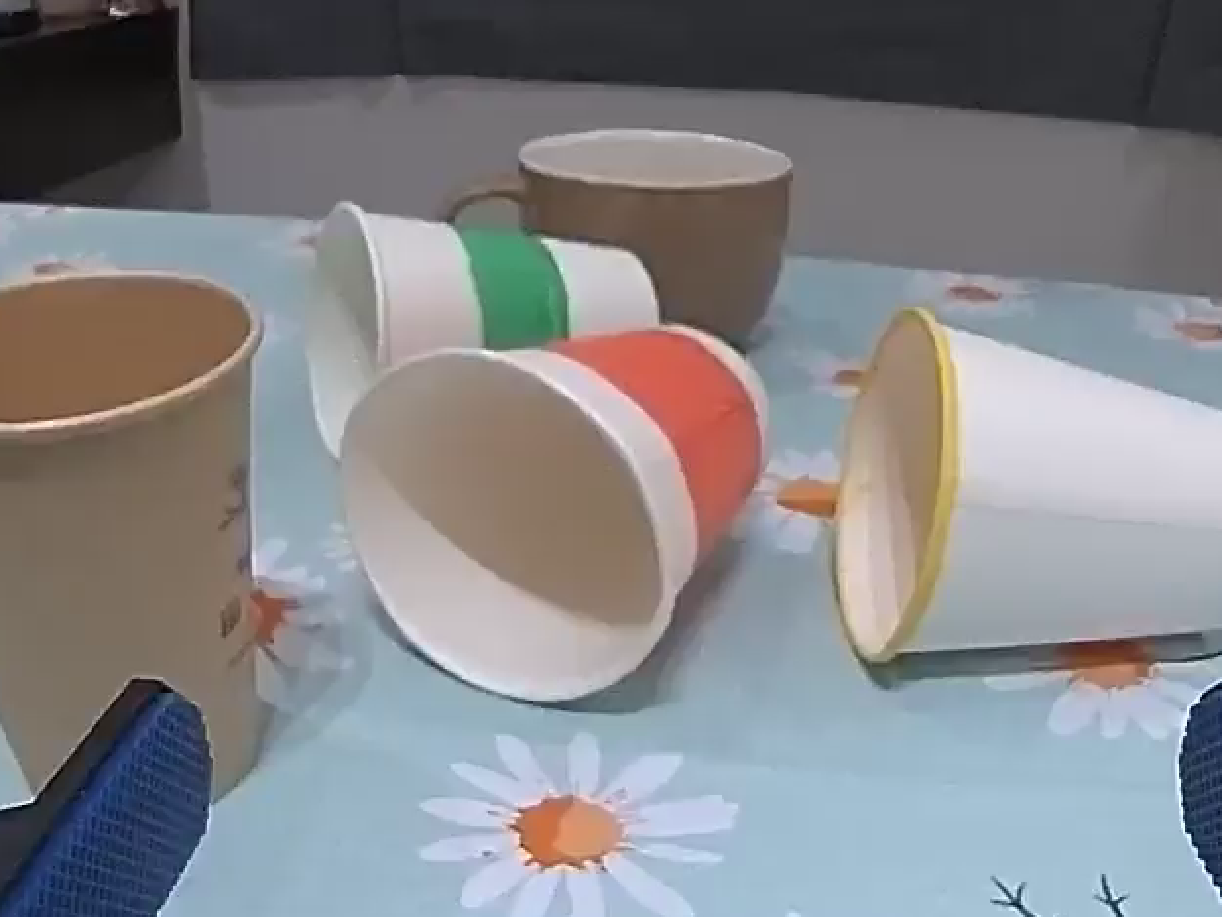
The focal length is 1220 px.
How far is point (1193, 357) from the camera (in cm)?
46.9
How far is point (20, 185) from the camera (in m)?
0.91
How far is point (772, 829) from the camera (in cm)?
20.8
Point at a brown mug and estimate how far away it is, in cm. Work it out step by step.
Pixel: (699, 207)
Edge pixels: (519, 169), (782, 254)
Apparent size = sqrt((782 - 519)^2 + (254 - 169)^2) = 276 px
Physical size: about 9.5 cm
Depth = focal length * physical size / apparent size = 1220 * 9.5 / 276 = 42.0 cm
